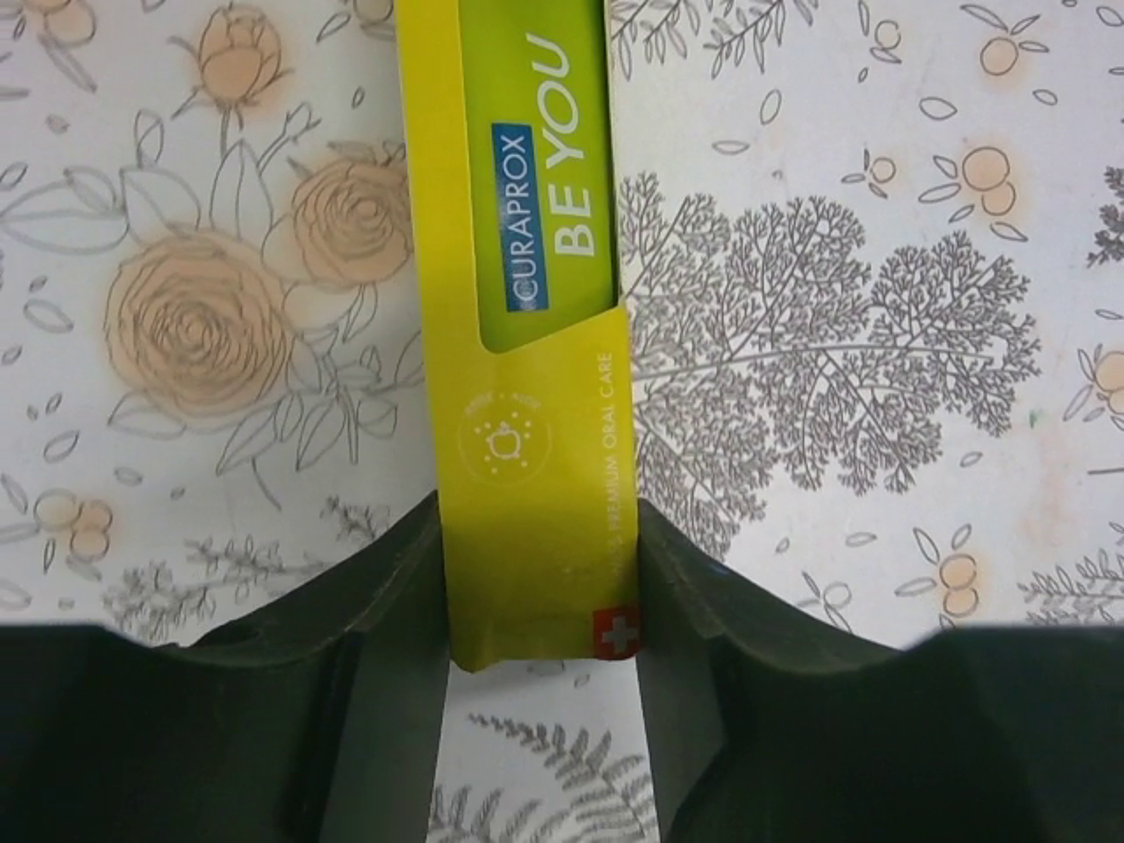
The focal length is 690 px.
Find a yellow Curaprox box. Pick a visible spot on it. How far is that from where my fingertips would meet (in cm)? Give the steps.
Where the fingertips would meet: pixel (541, 511), depth ≈ 14.9 cm
Yellow Curaprox box: pixel (504, 79), depth ≈ 11.3 cm
Forward = object depth − fingertip depth = 11.3 − 14.9 = -3.6 cm
Right of the fingertips ≈ -0.6 cm
Down from the fingertips ≈ -7.6 cm
Straight-line distance = √(forward² + right² + down²) = √((-3.6)² + (-0.6)² + (-7.6)²) = 8.4 cm
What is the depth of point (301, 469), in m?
0.153
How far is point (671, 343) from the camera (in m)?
0.155
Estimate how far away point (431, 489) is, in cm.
15.6
